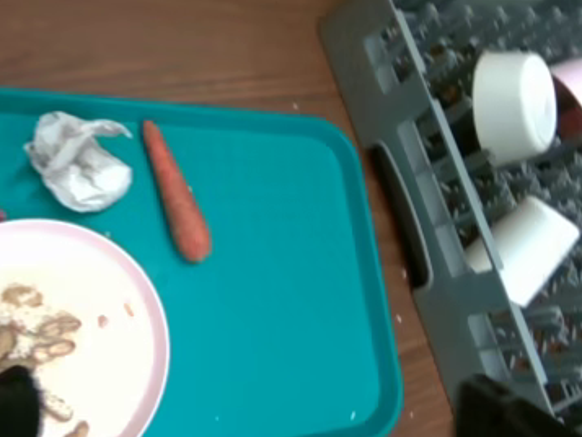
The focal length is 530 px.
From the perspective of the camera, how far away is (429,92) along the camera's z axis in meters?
0.494

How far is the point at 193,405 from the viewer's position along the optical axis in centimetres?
40.8

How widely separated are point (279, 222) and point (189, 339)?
137 millimetres

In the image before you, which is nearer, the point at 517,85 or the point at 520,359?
the point at 520,359

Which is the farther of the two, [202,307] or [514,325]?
[514,325]

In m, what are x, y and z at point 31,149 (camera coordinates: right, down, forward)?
(-0.189, -0.050, 0.369)

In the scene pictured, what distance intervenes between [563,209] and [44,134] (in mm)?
572

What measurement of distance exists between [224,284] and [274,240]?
6.6cm

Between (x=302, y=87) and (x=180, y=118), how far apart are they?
15.1 centimetres

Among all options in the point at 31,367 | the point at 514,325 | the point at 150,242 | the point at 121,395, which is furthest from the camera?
the point at 514,325

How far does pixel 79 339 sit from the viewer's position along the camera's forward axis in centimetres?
37.4

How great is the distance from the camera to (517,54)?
53.3cm

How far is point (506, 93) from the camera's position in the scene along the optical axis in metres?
0.513

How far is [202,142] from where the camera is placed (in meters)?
0.480

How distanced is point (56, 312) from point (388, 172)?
0.343 metres

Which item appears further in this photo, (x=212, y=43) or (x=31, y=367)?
(x=212, y=43)

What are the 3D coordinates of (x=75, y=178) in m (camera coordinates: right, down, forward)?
(-0.161, -0.030, 0.384)

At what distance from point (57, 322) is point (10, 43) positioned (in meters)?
0.241

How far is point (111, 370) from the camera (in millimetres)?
381

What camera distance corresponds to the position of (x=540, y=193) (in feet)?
2.097

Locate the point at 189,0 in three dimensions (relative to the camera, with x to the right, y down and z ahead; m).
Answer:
(-0.103, -0.221, 0.526)

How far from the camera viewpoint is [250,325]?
17.70 inches

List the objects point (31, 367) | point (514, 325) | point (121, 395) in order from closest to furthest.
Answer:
point (31, 367), point (121, 395), point (514, 325)
